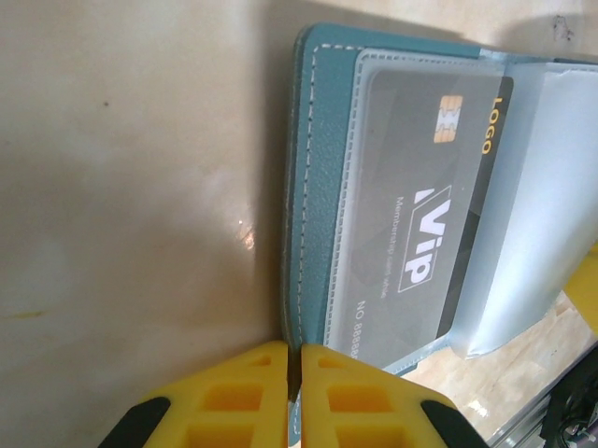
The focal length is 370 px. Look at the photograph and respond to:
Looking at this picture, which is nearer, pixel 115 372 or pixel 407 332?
pixel 115 372

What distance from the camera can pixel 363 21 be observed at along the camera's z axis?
0.079 m

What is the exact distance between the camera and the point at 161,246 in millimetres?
70

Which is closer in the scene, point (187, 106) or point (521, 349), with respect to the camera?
point (187, 106)

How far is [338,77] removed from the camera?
0.067 metres

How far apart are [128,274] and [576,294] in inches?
6.73

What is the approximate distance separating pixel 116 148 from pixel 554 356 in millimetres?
281

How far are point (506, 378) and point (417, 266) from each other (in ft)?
0.476

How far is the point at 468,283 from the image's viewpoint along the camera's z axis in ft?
0.408

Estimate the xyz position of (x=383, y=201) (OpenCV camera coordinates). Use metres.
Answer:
(0.021, -0.006, 0.087)

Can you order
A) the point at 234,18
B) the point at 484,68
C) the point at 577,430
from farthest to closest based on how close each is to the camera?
the point at 577,430 > the point at 484,68 > the point at 234,18

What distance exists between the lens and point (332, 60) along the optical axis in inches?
2.58

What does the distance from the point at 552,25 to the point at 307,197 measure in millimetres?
110

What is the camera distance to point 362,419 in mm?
58

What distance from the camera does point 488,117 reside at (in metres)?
0.098

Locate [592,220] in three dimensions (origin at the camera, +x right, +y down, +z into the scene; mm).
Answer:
(119, -3, 144)

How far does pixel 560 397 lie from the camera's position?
0.263 meters
